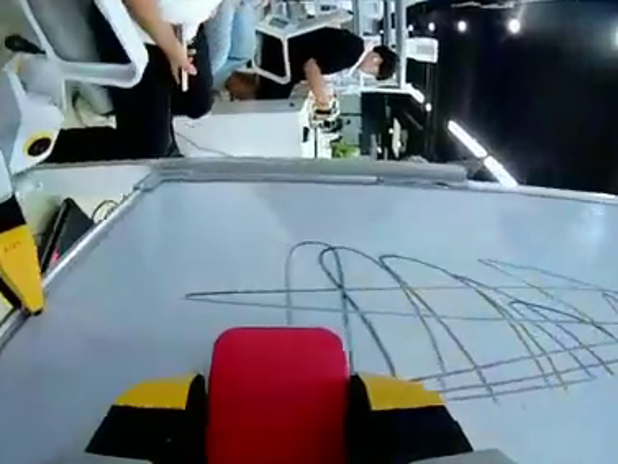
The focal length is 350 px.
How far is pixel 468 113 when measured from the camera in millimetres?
3769

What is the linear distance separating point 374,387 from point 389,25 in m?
5.161

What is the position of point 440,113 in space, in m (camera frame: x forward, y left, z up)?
(4.479, -1.892, 1.640)

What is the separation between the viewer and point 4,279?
0.140 metres

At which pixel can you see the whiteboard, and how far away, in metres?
[205, 317], 0.164 metres

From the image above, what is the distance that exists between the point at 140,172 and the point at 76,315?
8.06 inches

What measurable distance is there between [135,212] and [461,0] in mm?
4953

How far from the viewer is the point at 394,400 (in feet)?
0.291

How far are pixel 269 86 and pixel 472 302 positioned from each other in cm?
219.7

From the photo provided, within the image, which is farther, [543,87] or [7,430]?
[543,87]

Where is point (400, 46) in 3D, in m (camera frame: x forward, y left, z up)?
(4.125, -1.311, 2.483)

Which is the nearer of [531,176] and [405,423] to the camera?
[405,423]

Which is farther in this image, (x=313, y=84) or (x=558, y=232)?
(x=313, y=84)

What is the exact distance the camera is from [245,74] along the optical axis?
2142 millimetres

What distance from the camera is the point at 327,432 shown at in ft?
0.313

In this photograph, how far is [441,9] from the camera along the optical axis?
158.15 inches

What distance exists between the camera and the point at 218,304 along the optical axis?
172mm

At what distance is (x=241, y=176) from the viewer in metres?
0.313
